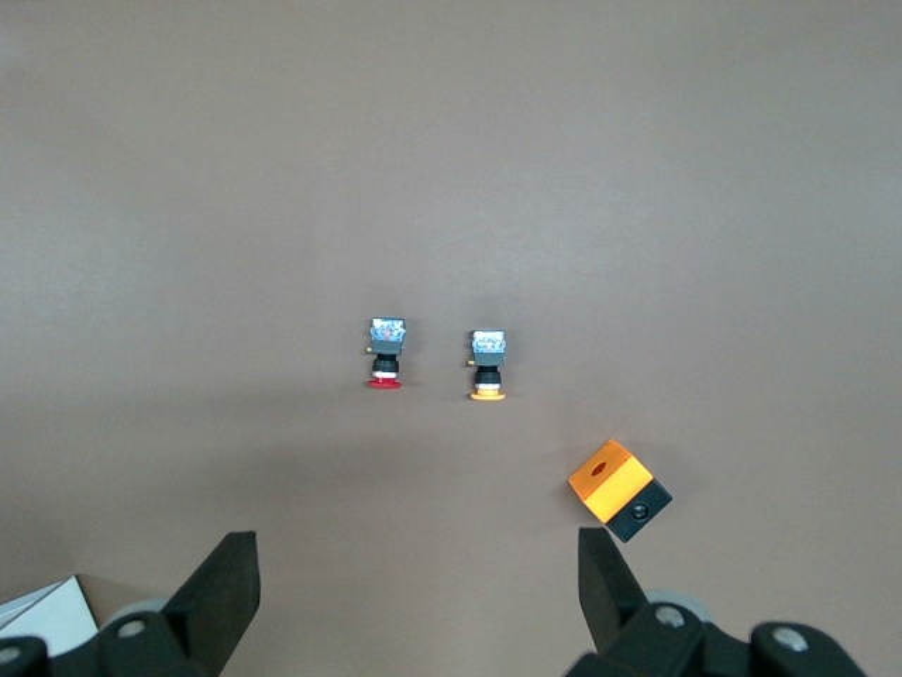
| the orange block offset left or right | right by 179 mm |
